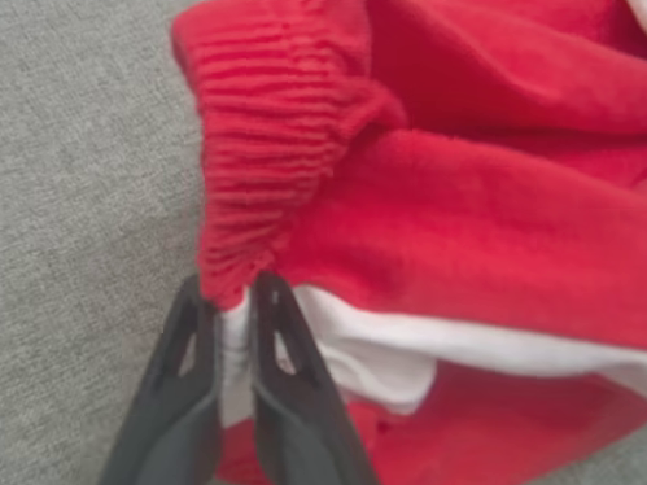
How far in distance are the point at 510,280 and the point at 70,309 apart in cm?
9.6

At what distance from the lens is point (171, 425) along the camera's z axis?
0.073 m

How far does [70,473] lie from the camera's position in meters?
0.125

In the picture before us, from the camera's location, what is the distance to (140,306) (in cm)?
14.7

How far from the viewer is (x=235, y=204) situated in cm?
9.4

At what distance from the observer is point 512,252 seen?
0.354 ft

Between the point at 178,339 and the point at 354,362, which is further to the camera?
the point at 354,362

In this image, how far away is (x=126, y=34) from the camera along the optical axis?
0.194m

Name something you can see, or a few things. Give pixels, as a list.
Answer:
- garment [494, 208]

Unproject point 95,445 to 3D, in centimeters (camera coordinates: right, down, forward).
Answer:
(-4.8, 4.3, 12.9)

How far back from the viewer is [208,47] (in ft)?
0.293

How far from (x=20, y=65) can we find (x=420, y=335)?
144 millimetres

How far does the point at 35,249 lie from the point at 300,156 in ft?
0.283

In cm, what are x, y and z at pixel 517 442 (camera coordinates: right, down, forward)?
(4.0, 4.1, 13.6)

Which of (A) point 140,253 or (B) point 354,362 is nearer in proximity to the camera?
(B) point 354,362

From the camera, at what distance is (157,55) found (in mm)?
192

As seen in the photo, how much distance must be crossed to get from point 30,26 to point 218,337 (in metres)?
0.148

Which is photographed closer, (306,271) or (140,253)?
(306,271)
